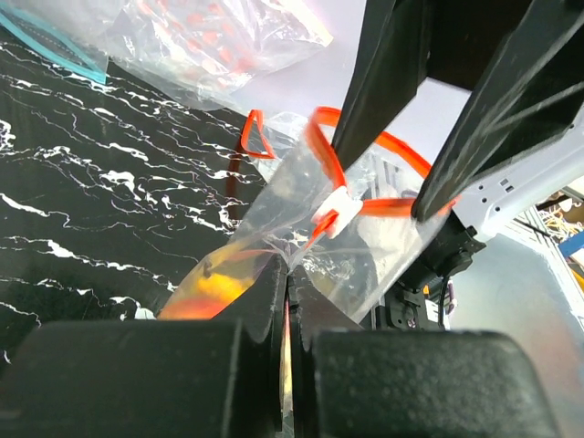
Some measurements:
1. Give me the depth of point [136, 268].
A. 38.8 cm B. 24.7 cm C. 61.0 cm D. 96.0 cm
A
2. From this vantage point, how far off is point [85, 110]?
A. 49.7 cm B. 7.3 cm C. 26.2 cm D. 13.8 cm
A
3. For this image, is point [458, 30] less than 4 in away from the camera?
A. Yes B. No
B
